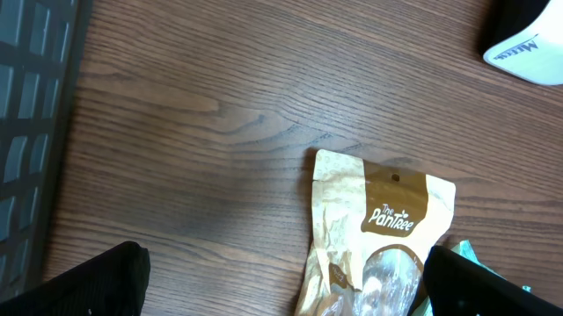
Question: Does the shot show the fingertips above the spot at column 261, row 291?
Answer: yes

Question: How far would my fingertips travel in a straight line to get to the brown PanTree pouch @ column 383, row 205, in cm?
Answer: 16.4 centimeters

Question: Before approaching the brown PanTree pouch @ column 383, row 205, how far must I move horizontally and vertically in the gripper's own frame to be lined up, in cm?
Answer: right by 8.4 centimeters, then down by 6.7 centimeters

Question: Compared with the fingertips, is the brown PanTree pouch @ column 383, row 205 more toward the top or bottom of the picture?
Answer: top

